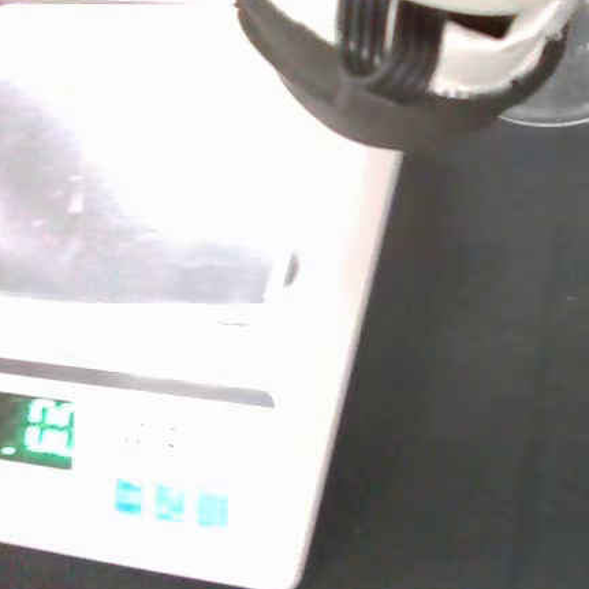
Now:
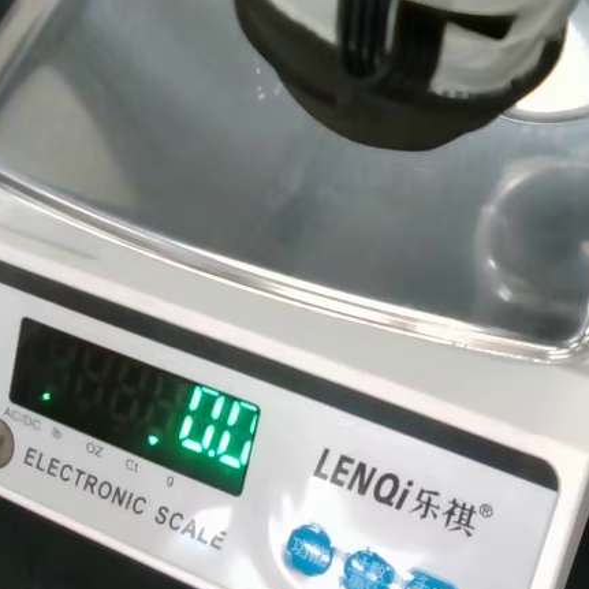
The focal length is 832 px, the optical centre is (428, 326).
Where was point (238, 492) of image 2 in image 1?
[72, 469]
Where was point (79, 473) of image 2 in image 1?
out of view
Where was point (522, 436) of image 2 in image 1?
[251, 380]
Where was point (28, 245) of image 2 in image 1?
out of view
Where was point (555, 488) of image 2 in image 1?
[276, 408]
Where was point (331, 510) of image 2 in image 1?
[137, 463]
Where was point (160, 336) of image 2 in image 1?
[2, 372]
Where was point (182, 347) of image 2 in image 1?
[18, 376]
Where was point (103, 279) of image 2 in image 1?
out of view
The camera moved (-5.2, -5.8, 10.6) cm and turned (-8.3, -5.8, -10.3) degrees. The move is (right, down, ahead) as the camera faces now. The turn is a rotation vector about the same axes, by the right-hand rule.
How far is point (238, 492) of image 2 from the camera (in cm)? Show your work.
Match in image 1: (72, 469)
Lens distortion: small
With the camera's turn undone = (72, 469) rotated by (8.3, 5.8, 10.3) degrees = (162, 289)
Disparity in y = 289 - 492 = -203 px
Pixels from centre = 289 - 326 = -37 px
Depth = (focal length * move down - pixels from centre * move ahead) / disparity = (832 * (-5.8) - (-37) * 10.6) / (-203) = (-4825.6 - (-392.2)) / (-203) = -4433.4 / (-203) = 21.8 cm
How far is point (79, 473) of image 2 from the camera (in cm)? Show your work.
Match in image 1: out of view, so can't triangulate
Estimated depth ~ 23.2 cm
